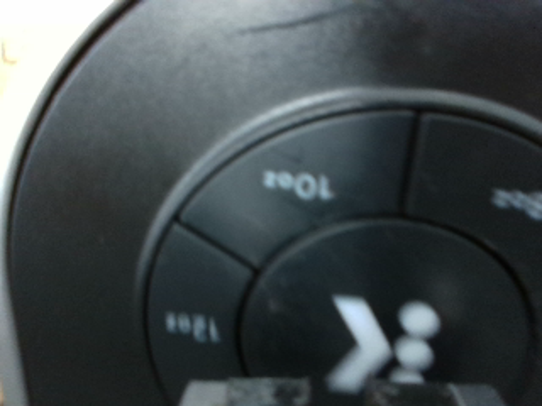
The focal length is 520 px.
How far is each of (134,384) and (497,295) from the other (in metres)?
0.05

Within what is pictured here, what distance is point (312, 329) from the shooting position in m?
0.07

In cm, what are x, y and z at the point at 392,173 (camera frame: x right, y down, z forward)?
(1.3, -0.3, 6.2)

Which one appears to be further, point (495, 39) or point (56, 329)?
point (56, 329)

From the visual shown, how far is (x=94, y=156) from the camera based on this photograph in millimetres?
67

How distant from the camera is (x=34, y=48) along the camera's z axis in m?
0.06

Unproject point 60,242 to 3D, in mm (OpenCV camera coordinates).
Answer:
(-30, 6, 72)

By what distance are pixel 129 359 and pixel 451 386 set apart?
46 mm

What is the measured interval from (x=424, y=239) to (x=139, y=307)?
4.0 centimetres

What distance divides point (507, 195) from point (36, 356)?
7.2 centimetres

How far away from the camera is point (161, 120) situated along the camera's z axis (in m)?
0.06

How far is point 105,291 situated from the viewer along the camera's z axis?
0.07 m

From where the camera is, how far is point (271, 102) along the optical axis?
0.06 m

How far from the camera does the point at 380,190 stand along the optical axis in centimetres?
6.3

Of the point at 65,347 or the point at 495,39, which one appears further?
the point at 65,347

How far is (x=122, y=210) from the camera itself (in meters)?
0.07

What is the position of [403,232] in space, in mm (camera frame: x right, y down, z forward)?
(15, 4, 64)

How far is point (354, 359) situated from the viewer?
0.07 m
